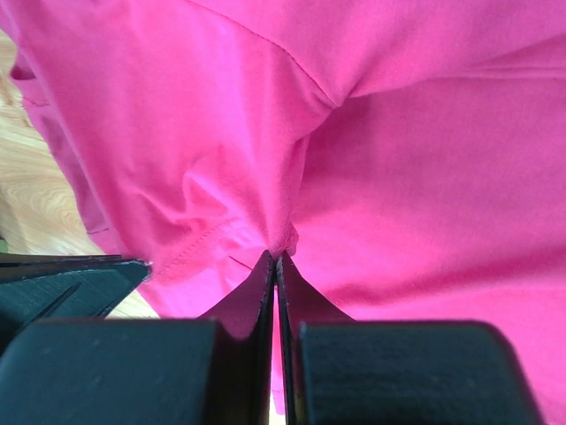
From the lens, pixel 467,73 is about 129 mm away.
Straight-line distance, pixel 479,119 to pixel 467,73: 20 mm.
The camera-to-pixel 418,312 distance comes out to 186 mm.
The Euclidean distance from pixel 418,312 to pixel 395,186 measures 74 mm.
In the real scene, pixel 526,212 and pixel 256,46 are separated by 136 mm, point to point.
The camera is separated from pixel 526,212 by 144 mm.
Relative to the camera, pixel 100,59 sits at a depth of 194 mm.
